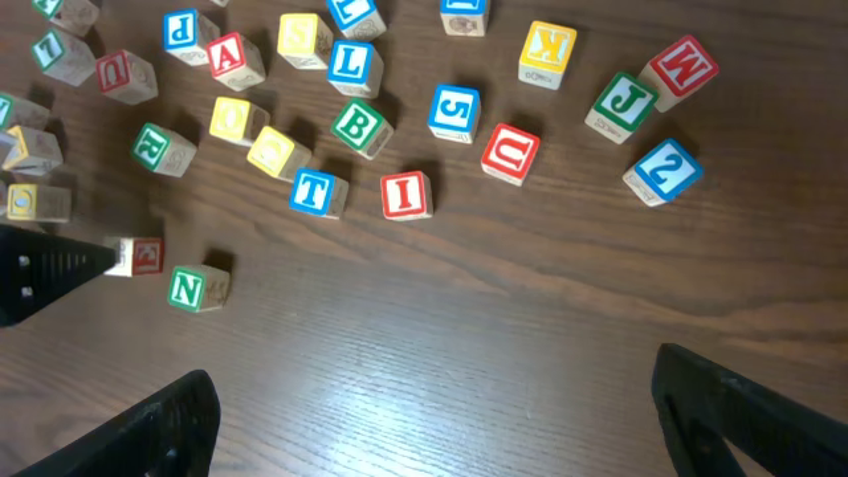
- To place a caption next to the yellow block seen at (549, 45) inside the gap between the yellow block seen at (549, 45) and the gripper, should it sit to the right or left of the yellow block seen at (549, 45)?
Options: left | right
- left
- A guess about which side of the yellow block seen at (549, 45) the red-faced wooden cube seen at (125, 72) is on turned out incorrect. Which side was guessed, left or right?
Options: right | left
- right
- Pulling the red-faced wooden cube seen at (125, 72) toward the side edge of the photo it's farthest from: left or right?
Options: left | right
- right
